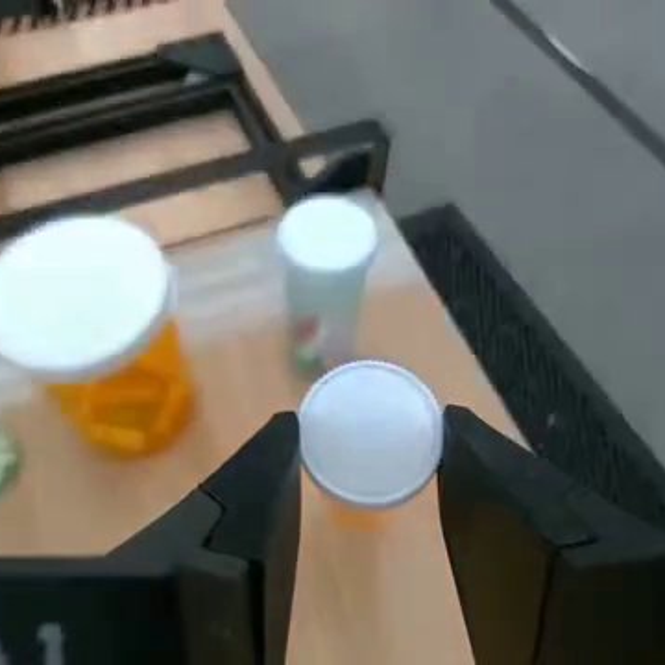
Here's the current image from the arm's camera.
1. Please check if the large orange bottle at (84, 351)'s width goes beyond 0.092 metres. Write 1 for yes and 0 for no.
0
2. real length of the large orange bottle at (84, 351)? Give it in meters. A rough figure will do. Digits only.
0.07
3. distance from the small orange medicine bottle at (364, 440) to the large orange bottle at (84, 351)? Give it in meters. A rough figure will do. Digits only.
0.07
4. depth of the large orange bottle at (84, 351)
Give it in meters. A rough figure will do. Digits only.
0.13
